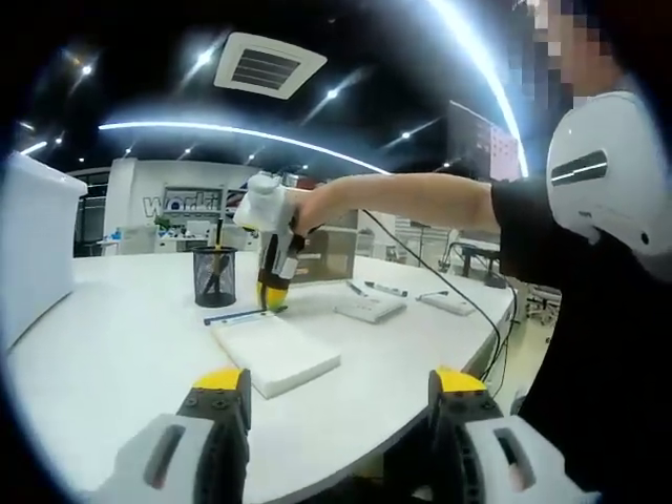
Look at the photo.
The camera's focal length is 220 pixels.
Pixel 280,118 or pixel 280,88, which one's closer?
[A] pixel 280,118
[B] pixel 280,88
B
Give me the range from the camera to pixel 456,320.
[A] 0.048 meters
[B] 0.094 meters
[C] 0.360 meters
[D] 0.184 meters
C
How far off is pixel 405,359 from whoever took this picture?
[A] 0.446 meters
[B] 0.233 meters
B
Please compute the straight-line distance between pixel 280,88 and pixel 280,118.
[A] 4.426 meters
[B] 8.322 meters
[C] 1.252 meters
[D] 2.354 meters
C
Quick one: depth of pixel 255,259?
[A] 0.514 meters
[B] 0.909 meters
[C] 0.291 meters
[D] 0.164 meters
B
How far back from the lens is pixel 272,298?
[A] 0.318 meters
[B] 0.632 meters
A
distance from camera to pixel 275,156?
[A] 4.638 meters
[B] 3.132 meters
A
